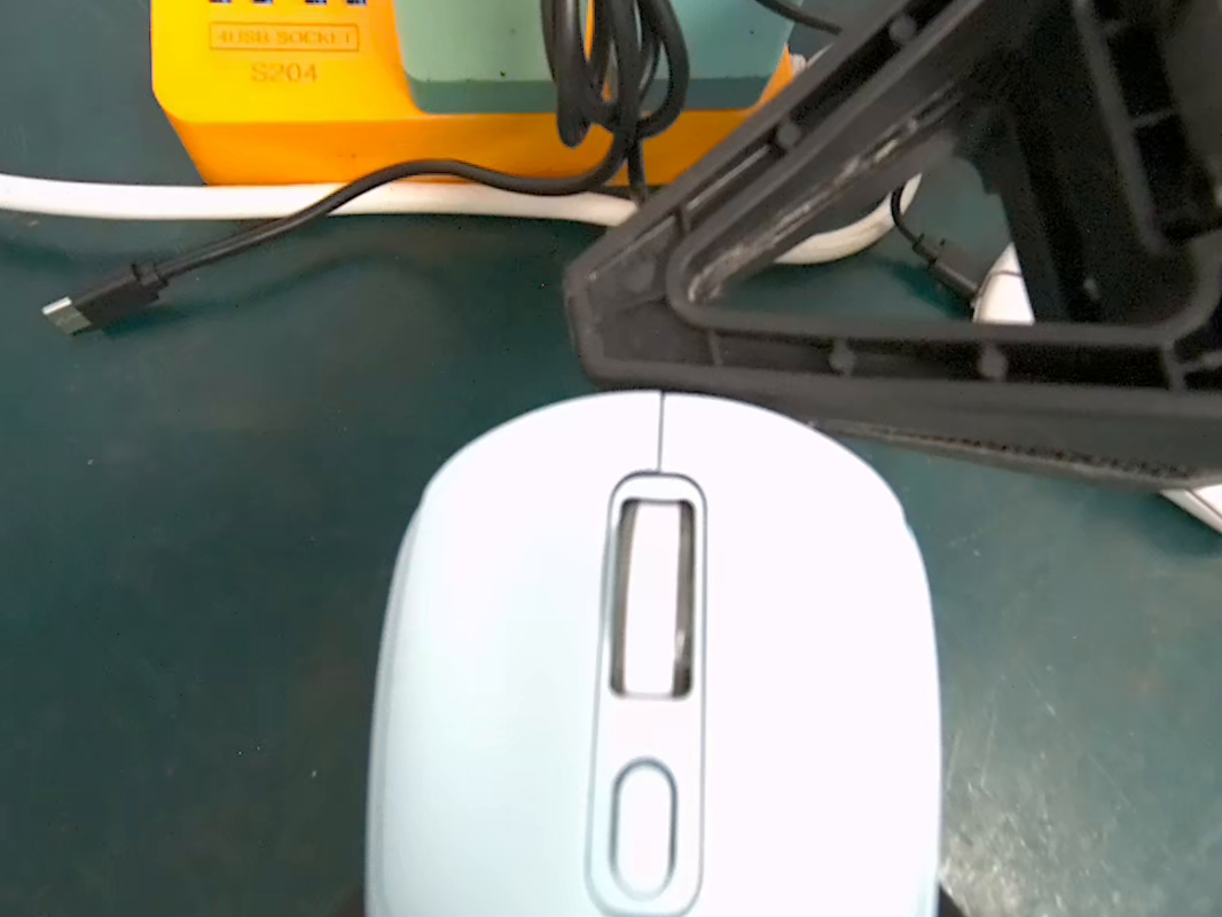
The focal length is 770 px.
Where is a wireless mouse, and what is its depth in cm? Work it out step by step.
Position in the image: (656, 746)
Edge pixels: (369, 790), (939, 790)
Size in the image = 939 - 369 = 570 px
Real size ≈ 5.5 cm
Distance from the camera = focal length * real size / size in the image = 770 * 5.5 / 570 = 7.4 cm
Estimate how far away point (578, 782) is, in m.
0.070
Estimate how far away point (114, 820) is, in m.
0.164
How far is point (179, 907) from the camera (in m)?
0.162
